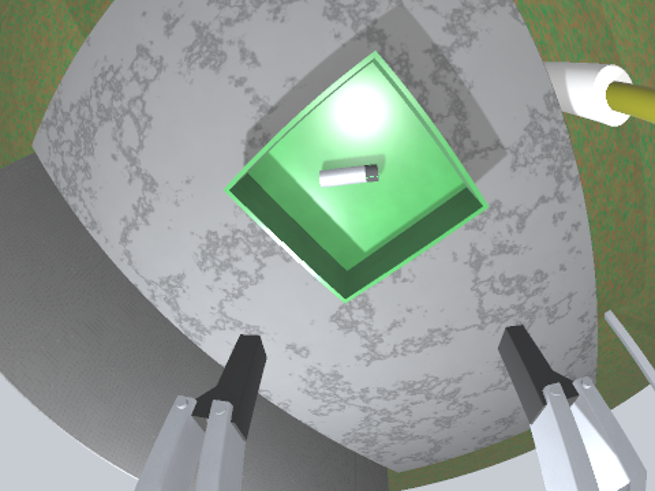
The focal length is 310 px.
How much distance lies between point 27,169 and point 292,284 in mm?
602

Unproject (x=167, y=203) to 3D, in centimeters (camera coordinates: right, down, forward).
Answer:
(-24.4, -6.2, 42.3)

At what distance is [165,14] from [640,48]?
6.274 feet

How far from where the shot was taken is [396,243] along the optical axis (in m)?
0.398

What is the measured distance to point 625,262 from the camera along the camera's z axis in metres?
1.324

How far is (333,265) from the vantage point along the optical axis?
42.5cm

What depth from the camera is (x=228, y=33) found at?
29.9 centimetres

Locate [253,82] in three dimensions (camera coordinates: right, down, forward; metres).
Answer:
(-0.094, -0.193, 0.329)

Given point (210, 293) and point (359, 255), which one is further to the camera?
point (210, 293)

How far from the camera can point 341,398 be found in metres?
0.631

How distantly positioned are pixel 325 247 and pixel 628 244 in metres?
2.037

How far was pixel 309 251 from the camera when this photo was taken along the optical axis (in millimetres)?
394

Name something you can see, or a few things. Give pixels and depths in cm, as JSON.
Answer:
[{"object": "bin", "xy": [358, 214], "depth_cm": 40.1}, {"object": "battery", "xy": [348, 175], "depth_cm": 35.4}]

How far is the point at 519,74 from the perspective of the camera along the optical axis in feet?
0.929

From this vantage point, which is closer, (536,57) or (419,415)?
(536,57)

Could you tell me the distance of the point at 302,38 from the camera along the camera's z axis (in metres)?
0.298

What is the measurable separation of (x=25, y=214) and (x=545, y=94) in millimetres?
859

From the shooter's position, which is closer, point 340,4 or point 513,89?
point 340,4
